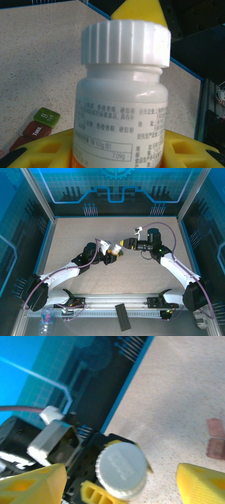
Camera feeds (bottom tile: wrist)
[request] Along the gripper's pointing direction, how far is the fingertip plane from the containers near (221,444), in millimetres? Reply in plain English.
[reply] Counting only the direction the gripper points, the containers near (221,444) are ahead of the jaw tips by 150 millimetres.
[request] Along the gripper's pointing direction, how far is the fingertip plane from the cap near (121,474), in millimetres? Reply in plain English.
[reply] Counting only the direction the gripper points, the cap near (121,474) is ahead of the jaw tips by 14 millimetres.
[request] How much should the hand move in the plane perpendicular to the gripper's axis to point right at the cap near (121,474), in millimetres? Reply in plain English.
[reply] For the TCP to aim directly at the cap near (121,474), the required in-plane correction is 1 millimetre right and 18 millimetres down.
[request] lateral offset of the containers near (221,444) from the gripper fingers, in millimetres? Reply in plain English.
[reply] Relative to the jaws, the side-to-side position of the containers near (221,444) is 190 millimetres right.
